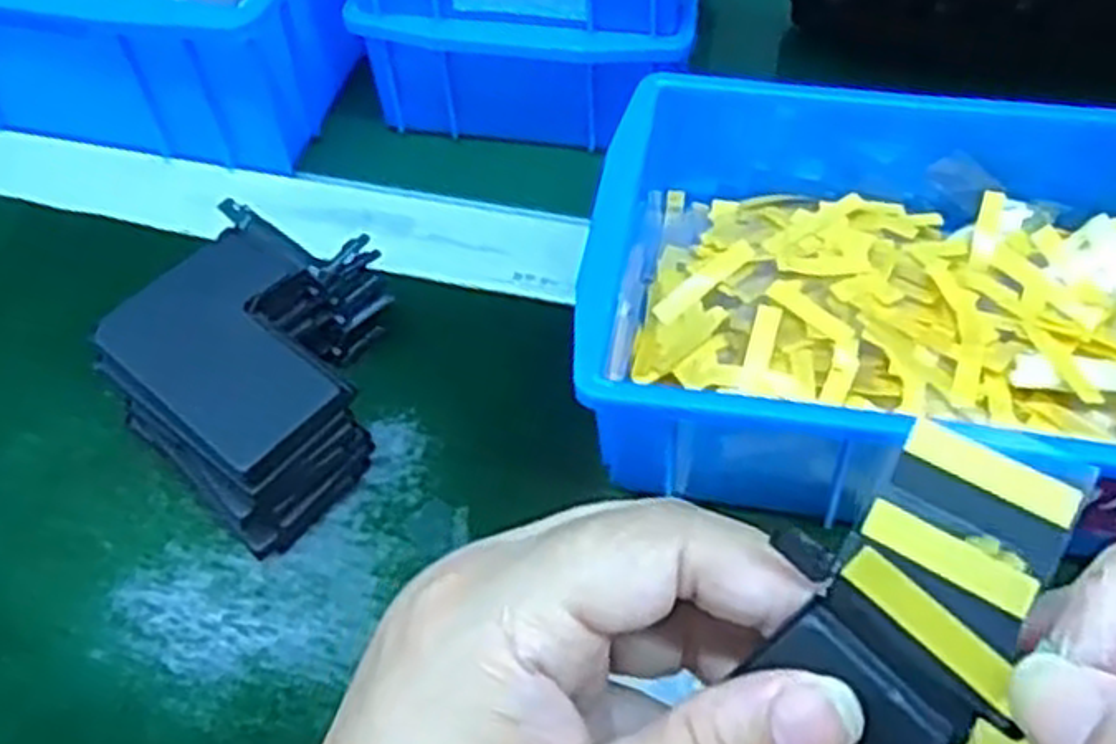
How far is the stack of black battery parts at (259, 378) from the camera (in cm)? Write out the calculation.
Opposite edges: (152, 447), (367, 238)
Real span: about 9.5 cm
Apparent span = sqrt((367 - 152)^2 + (447 - 238)^2) = 300 px
Focal length: about 1090 px
Distance from the camera = focal length * real span / apparent span = 1090 * 9.5 / 300 = 34.5 cm
